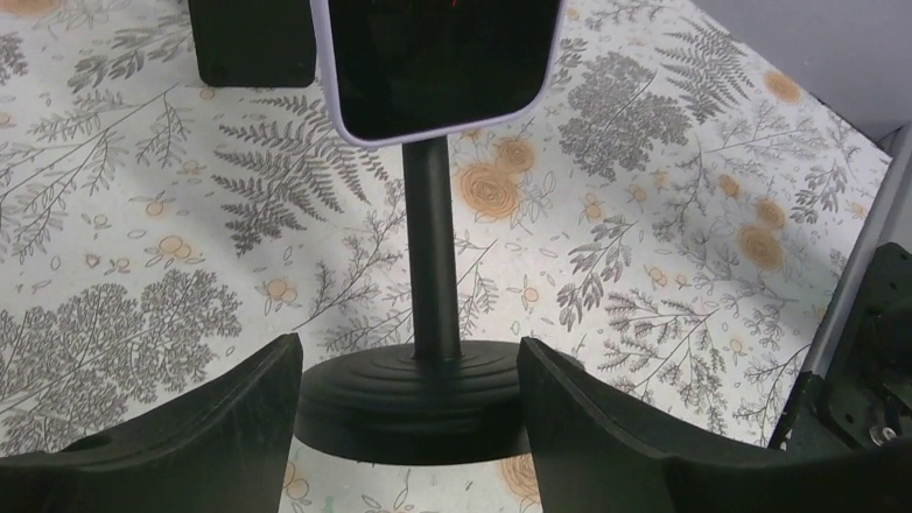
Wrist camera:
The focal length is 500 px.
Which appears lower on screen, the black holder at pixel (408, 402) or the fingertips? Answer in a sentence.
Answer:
The black holder at pixel (408, 402) is lower in the picture.
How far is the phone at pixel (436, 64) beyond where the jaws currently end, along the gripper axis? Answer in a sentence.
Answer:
Projected onto the approach axis, the distance from the fingertips to the phone at pixel (436, 64) comes to 6.1 centimeters.
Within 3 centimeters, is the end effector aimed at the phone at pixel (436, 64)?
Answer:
no
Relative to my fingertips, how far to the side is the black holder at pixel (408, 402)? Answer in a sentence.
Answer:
The sideways correction needed to align the end effector with the black holder at pixel (408, 402) is 0.1 centimeters left.
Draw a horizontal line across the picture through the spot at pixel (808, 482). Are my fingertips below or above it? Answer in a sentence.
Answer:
The fingertips appear above the spot at pixel (808, 482) in the picture.
